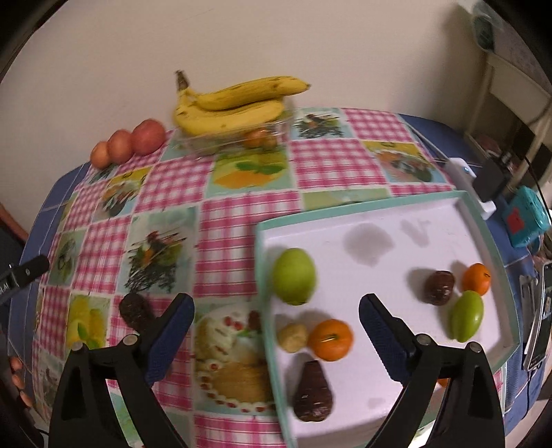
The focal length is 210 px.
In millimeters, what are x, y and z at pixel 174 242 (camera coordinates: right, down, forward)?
(-124, 7, 240)

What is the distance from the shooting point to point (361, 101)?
1.187ft

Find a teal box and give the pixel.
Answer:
[524, 217]

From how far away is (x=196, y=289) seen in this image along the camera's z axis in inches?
8.20

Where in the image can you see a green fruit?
[466, 315]

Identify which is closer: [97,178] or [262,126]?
[262,126]

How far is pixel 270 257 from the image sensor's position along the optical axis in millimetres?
214

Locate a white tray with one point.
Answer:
(490, 248)

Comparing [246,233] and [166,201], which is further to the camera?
[166,201]

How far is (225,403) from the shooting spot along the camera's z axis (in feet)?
0.481

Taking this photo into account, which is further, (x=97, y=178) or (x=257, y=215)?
(x=97, y=178)

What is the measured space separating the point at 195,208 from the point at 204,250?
6.3cm

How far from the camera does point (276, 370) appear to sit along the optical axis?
0.459ft

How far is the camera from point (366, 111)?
14.07 inches

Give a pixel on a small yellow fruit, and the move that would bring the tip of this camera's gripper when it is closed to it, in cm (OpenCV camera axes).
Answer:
(292,338), offset (1.3, 4.5, 2.6)

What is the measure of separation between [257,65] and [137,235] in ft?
1.191

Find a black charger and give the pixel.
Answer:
[483,183]

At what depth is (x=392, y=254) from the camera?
7.95 inches

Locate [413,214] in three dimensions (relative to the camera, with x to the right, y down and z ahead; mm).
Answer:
(173, -28, 222)

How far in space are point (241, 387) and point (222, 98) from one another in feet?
1.214

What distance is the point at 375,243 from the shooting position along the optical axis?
21.0 centimetres

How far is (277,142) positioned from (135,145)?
0.288m

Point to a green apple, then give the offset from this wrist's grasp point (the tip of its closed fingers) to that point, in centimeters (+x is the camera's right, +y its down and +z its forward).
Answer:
(294, 276), offset (1.4, -0.5, 3.7)
